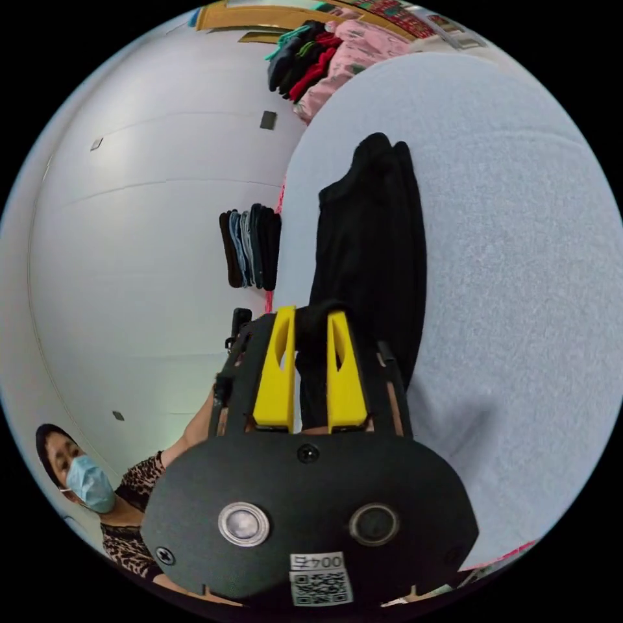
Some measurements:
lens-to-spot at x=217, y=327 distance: 1215 mm.
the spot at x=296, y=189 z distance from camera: 563 mm.
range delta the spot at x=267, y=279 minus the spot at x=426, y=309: 656 mm.
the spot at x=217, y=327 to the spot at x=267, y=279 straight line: 655 mm.
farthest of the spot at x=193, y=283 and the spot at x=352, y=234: The spot at x=193, y=283.
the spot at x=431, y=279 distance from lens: 164 mm.
